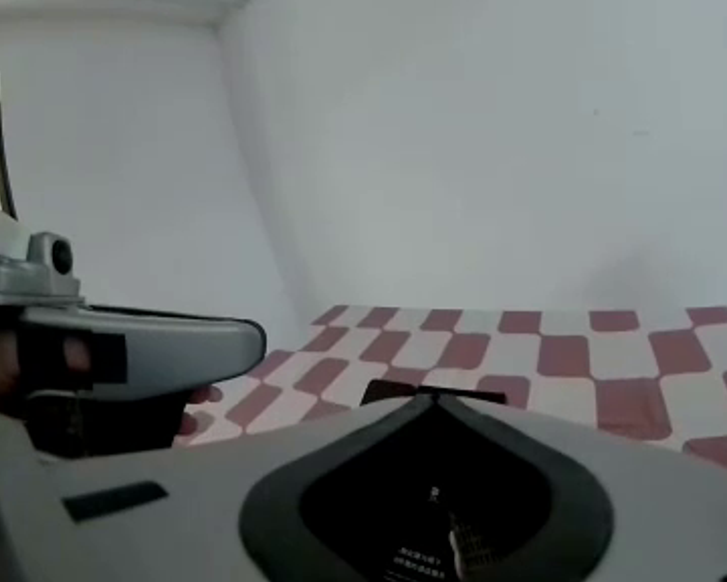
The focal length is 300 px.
- Depth reading at the white wall at pixel (493,89) (centimetres)? No need to be exact.
- 74 cm
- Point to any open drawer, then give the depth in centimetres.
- open drawer not visible
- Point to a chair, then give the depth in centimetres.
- no chair visible
